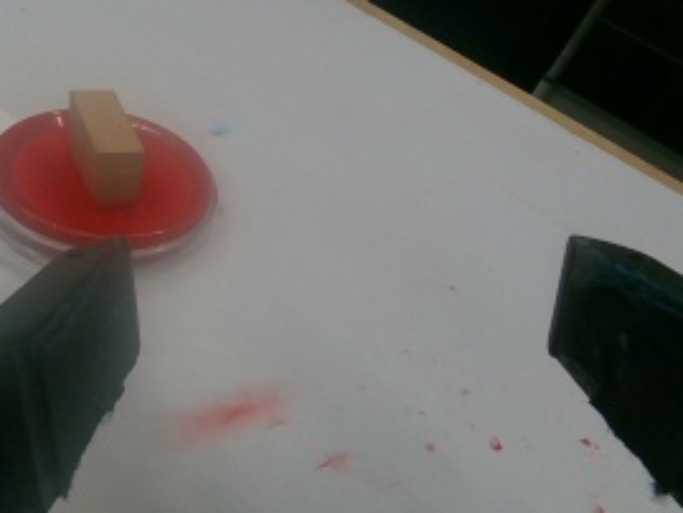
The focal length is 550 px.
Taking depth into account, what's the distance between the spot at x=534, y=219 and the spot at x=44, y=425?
Straight line: 28.7 cm.

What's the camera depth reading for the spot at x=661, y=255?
Approximately 33.5 cm.

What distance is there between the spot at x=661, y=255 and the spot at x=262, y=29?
Approximately 28.6 cm.

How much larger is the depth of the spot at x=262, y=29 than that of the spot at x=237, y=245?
Roughly 16.0 cm.

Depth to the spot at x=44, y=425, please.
6.3 cm.

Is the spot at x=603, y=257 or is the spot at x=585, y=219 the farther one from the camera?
I think the spot at x=585, y=219.

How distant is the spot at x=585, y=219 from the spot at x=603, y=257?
26.6 cm or so.

